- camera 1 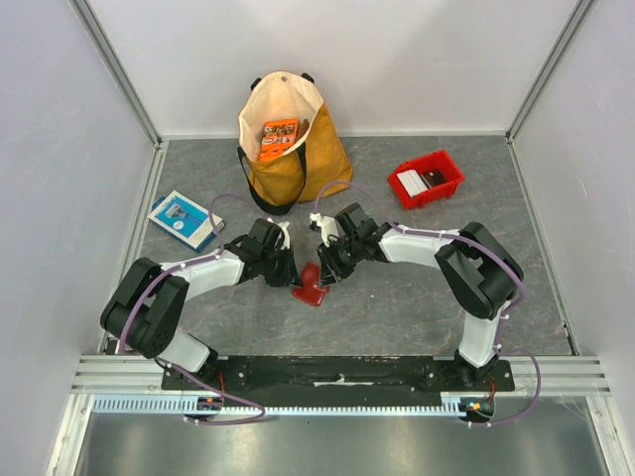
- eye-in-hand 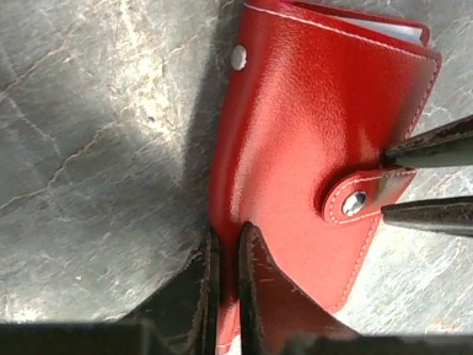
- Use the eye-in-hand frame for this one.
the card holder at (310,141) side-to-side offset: 2 cm right
